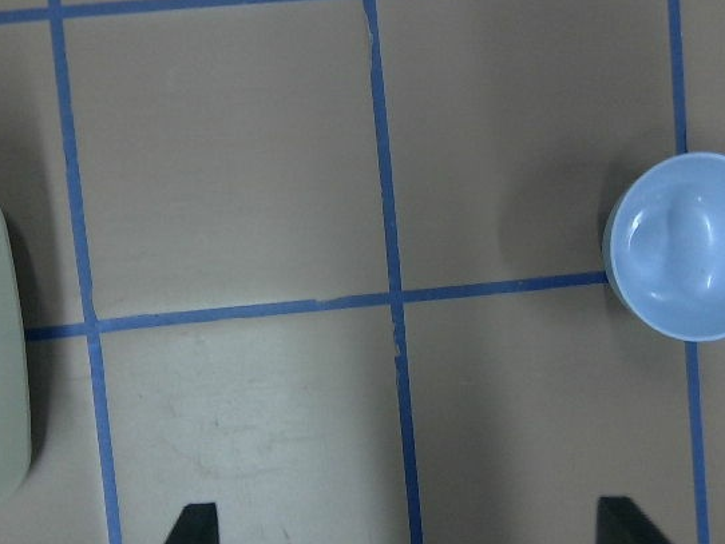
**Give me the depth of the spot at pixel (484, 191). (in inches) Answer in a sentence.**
The camera is separated from the spot at pixel (484, 191) by 19.6 inches.

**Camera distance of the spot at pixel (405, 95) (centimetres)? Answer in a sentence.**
The distance from the camera to the spot at pixel (405, 95) is 49.1 centimetres.

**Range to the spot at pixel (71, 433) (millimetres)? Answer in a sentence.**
The range from the camera to the spot at pixel (71, 433) is 480 millimetres.

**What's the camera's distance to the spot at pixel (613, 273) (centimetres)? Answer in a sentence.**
From where the picture was taken, the spot at pixel (613, 273) is about 46.4 centimetres away.

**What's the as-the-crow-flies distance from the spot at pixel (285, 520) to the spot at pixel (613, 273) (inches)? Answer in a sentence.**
A straight line from the spot at pixel (285, 520) to the spot at pixel (613, 273) would be 12.6 inches long.

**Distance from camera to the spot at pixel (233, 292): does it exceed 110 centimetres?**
no

